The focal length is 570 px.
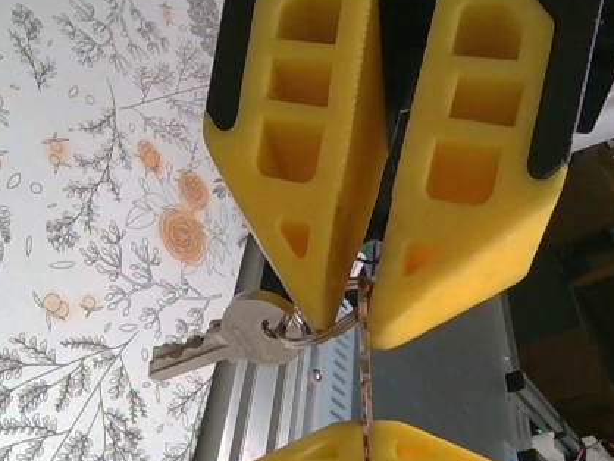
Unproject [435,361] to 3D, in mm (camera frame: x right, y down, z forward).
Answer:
(145, 148, 633)

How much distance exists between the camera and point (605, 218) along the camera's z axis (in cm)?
523.2

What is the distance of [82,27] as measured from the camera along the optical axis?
0.378 meters

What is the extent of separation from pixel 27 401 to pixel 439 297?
0.230 metres

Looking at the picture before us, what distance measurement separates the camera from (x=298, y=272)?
0.092m

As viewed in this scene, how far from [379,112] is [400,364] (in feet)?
1.560

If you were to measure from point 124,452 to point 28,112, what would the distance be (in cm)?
18.5

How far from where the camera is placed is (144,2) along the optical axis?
1.451 feet

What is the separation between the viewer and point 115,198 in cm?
34.3

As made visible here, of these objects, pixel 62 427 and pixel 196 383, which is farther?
pixel 196 383

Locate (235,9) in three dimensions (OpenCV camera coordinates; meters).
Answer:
(-0.012, -0.038, 0.101)

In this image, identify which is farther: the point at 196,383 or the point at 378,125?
the point at 196,383

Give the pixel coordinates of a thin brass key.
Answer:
[363,378]

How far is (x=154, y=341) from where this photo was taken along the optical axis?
12.86 inches

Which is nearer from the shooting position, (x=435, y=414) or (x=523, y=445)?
(x=435, y=414)

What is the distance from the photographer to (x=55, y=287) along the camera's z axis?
290 millimetres

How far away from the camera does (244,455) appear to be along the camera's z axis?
34.3 centimetres

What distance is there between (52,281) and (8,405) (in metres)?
0.064
